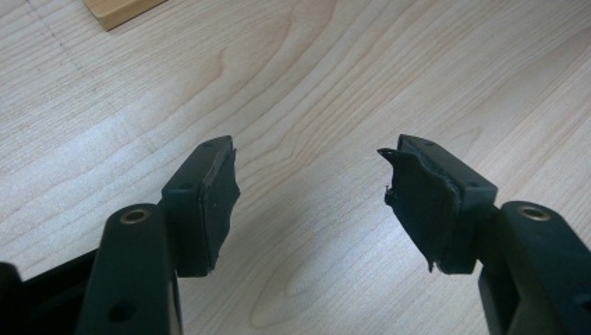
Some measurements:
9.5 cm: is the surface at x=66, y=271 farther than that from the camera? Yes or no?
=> No.
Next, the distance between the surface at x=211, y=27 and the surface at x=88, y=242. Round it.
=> About 13 cm.
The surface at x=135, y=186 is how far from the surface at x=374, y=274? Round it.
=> About 13 cm.
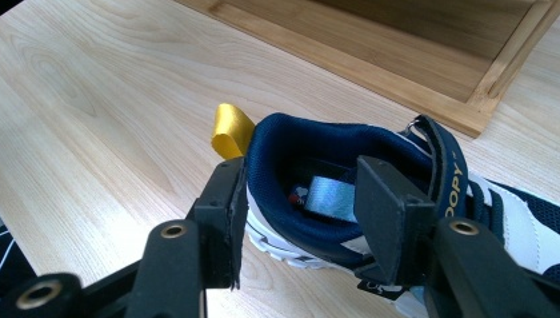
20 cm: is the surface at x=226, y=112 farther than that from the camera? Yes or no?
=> No.
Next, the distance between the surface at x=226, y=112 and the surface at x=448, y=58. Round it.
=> About 24 cm.
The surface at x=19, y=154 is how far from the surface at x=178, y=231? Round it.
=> About 35 cm.
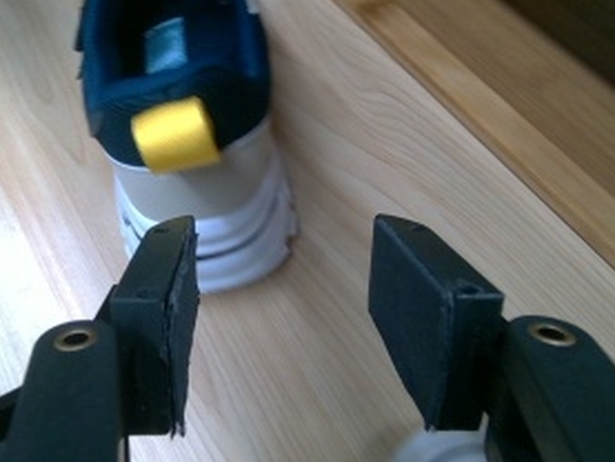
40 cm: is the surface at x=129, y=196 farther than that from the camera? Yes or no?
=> No.
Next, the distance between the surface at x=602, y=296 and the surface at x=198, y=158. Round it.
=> About 19 cm.
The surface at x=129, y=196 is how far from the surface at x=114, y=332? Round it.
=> About 13 cm.
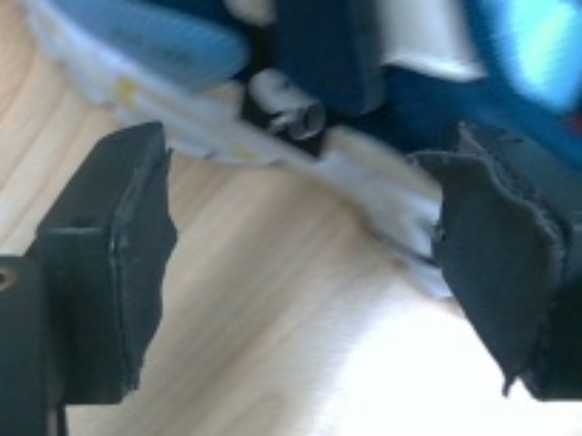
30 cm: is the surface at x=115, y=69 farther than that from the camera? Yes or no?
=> No.
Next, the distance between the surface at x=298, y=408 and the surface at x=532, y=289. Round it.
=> About 10 cm.
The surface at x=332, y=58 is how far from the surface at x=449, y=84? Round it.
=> About 2 cm.
